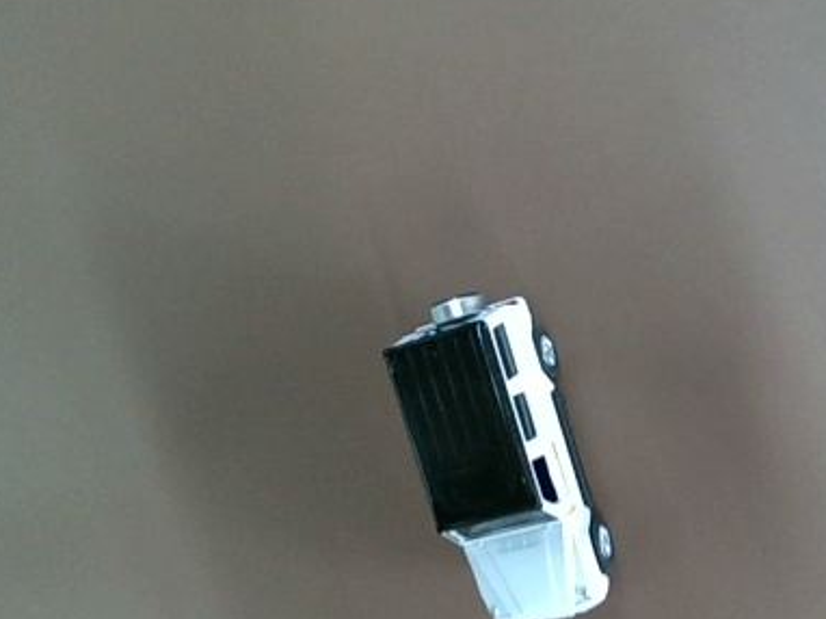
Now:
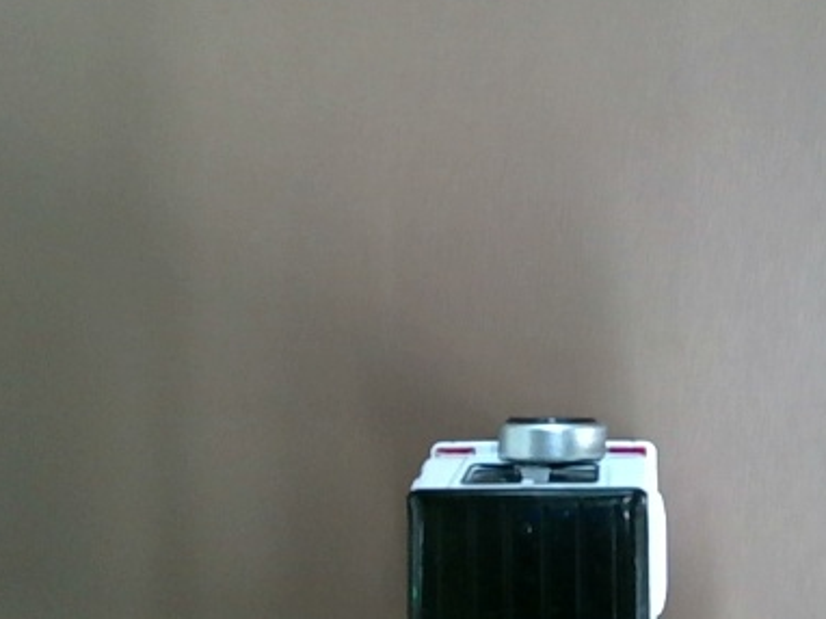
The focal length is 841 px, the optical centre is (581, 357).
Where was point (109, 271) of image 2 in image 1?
[257, 357]
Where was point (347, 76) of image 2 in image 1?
[335, 214]
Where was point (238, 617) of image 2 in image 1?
[378, 515]
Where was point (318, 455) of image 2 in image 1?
[388, 421]
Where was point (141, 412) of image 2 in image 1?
[297, 424]
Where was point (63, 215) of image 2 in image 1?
[227, 335]
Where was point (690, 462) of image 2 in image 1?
[577, 368]
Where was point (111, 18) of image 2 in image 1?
[212, 223]
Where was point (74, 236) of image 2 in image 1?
[235, 344]
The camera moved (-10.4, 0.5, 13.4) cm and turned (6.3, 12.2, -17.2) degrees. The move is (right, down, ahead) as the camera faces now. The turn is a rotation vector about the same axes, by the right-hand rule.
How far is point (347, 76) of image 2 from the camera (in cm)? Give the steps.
Same point in image 1: (335, 214)
Lens distortion: small
With the camera's turn undone = (335, 214) rotated by (-6.3, -12.2, 17.2) degrees = (179, 200)
Disparity in x = 179 - 347 = -168 px
Pixels from centre = 179 - 581 = -402 px
Depth = (focal length × move right - pixels from centre × move ahead) / disparity = (841 × (-10.4) - (-402) × 13.4) / (-168) = (-8746.4 - (-5386.8)) / (-168) = -3359.6 / (-168) = 20.0 cm
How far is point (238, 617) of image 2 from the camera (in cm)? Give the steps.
Same point in image 1: (378, 515)
Lens distortion: small
With the camera's turn undone = (378, 515) rotated by (-6.3, -12.2, 17.2) degrees = (111, 526)
Disparity in x = 111 - 238 = -127 px
Pixels from centre = 111 - 581 = -470 px
Depth = (focal length × move right - pixels from centre × move ahead) / disparity = (841 × (-10.4) - (-470) × 13.4) / (-127) = (-8746.4 - (-6298)) / (-127) = -2448.4 / (-127) = 19.3 cm
